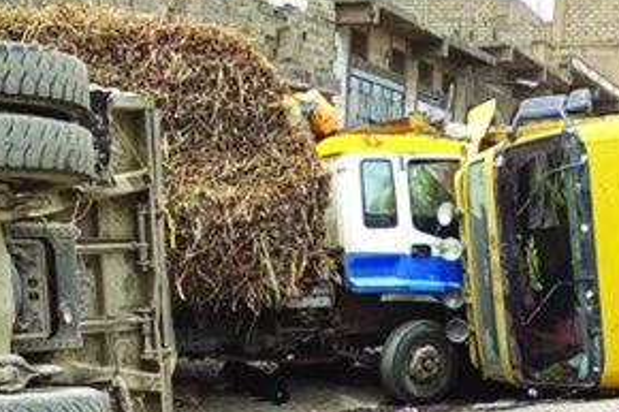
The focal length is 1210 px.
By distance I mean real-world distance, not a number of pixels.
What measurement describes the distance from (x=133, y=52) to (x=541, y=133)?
9.98ft

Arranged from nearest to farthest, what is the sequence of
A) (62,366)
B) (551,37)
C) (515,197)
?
(62,366)
(515,197)
(551,37)

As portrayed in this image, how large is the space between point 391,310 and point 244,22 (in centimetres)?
842

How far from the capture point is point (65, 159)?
555 cm

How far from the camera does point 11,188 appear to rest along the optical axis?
574cm

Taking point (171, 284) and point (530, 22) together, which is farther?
point (530, 22)

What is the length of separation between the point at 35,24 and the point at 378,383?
4373 millimetres

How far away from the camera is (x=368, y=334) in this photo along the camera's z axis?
10098mm

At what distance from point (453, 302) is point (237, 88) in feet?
8.12

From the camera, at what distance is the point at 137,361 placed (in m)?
6.96

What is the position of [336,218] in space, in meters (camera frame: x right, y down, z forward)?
(0.22, 0.10, 9.91)

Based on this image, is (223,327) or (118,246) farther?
(223,327)

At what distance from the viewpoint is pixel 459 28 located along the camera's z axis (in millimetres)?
38517

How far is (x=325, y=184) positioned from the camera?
9698 mm

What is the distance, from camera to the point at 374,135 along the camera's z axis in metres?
10.2

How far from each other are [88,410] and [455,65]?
2002cm

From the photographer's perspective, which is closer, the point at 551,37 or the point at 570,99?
the point at 570,99

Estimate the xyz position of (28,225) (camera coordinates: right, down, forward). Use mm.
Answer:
(-1380, 92, 6182)

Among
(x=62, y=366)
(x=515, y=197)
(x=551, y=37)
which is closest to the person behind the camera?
(x=62, y=366)

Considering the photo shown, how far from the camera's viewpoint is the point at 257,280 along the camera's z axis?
920 cm

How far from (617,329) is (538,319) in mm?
643

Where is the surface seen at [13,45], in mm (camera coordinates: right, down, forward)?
(-1314, -718, 5564)

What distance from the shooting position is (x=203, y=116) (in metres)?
9.18
